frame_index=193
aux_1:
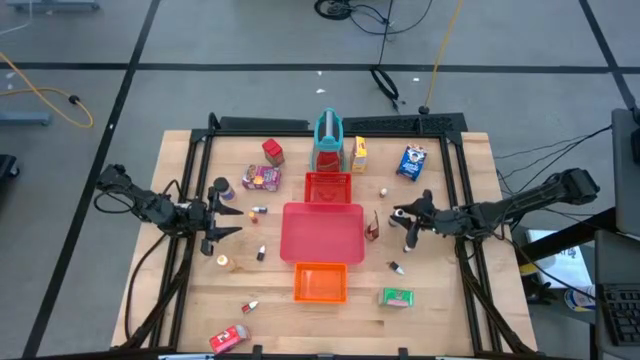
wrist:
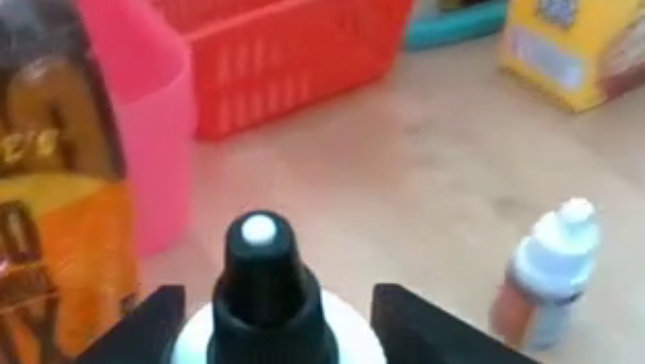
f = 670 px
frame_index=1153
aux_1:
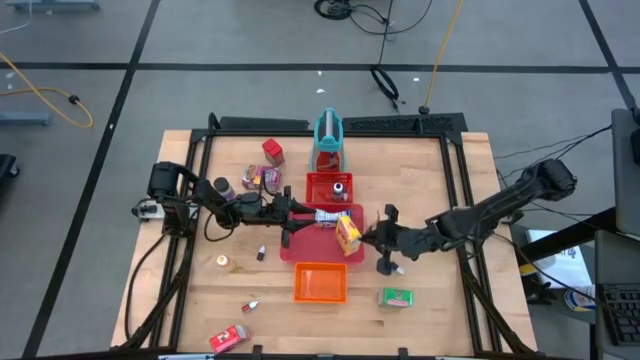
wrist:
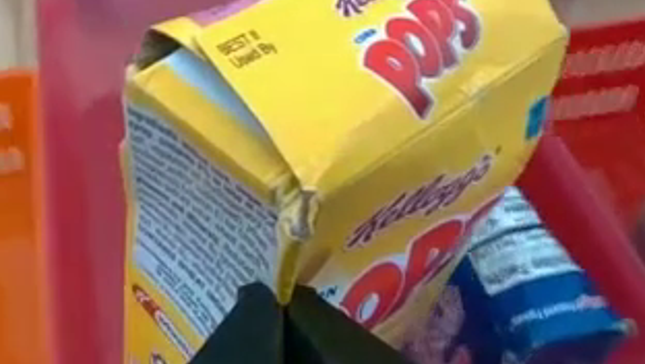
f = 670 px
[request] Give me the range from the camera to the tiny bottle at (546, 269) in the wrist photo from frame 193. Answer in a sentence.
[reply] Measured from the camera, the tiny bottle at (546, 269) in the wrist photo from frame 193 is 178mm away.
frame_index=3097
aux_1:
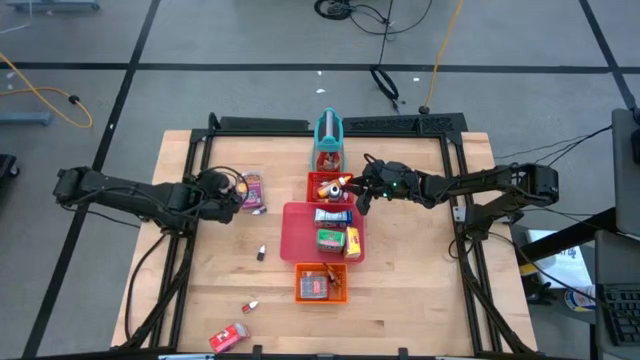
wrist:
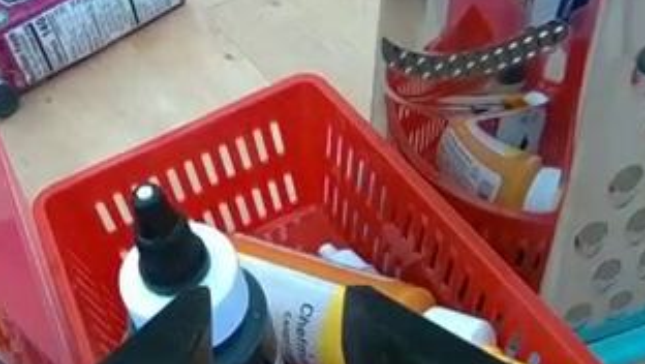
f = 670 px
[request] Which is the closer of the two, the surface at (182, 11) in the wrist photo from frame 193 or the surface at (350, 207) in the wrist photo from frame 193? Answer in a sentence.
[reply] Comparing how far the surface at (182, 11) in the wrist photo from frame 193 and the surface at (350, 207) in the wrist photo from frame 193 are from the camera, the nearer is the surface at (350, 207) in the wrist photo from frame 193.
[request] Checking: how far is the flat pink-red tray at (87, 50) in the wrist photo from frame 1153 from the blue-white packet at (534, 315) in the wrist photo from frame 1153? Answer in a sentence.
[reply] Going straight from the flat pink-red tray at (87, 50) in the wrist photo from frame 1153 to the blue-white packet at (534, 315) in the wrist photo from frame 1153 covers 237mm.
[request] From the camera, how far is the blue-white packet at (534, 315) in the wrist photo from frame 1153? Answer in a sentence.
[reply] The estimated depth of the blue-white packet at (534, 315) in the wrist photo from frame 1153 from the camera is 192mm.
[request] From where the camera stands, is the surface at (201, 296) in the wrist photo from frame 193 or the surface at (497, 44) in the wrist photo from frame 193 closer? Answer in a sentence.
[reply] Of the surface at (201, 296) in the wrist photo from frame 193 and the surface at (497, 44) in the wrist photo from frame 193, the lower depth value goes to the surface at (201, 296) in the wrist photo from frame 193.
